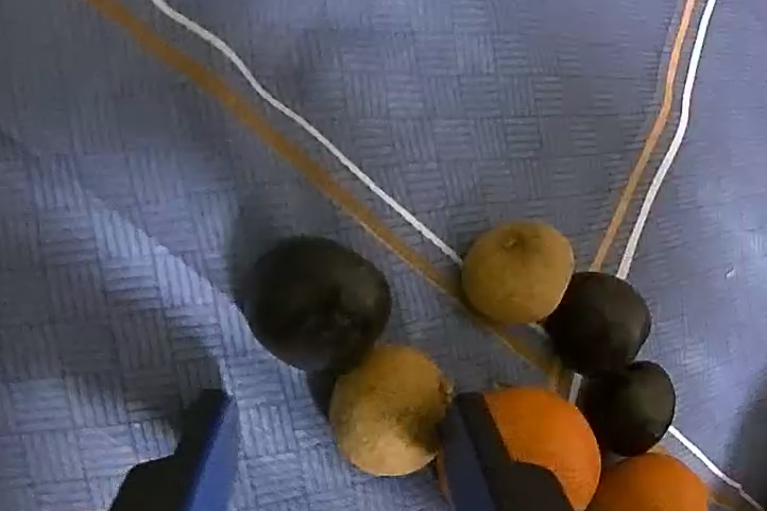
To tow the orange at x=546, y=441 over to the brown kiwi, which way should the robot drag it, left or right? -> Left.
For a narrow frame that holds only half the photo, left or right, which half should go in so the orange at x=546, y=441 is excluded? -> Left.
